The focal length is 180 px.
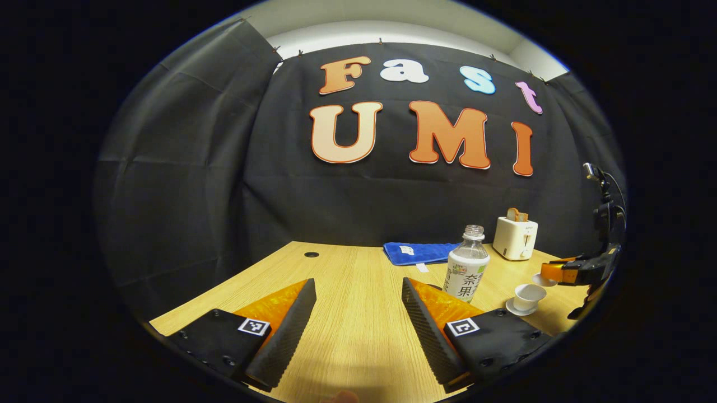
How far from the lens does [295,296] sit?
113 mm

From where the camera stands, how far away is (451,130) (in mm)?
619

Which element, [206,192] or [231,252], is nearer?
[206,192]

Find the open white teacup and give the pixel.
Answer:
[529, 296]

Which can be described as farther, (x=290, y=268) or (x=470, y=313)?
(x=290, y=268)

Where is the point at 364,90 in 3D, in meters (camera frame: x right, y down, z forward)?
(0.029, -0.600, 0.677)

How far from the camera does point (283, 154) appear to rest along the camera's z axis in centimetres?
74.7

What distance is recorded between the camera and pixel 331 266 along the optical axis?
532 millimetres

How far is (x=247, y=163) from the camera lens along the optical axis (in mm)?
747

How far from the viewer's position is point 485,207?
26.28 inches

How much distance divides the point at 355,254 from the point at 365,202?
0.777 ft

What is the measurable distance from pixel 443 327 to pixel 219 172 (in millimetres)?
841

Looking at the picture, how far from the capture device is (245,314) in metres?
0.075

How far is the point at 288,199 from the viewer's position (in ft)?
2.498

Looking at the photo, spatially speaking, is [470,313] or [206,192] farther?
[206,192]

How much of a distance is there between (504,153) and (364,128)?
67.2 centimetres

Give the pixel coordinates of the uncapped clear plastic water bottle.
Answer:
[467,263]

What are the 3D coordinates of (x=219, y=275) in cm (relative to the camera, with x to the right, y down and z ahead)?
(-59.1, 34.4, 53.3)

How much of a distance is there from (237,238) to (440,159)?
0.981 m
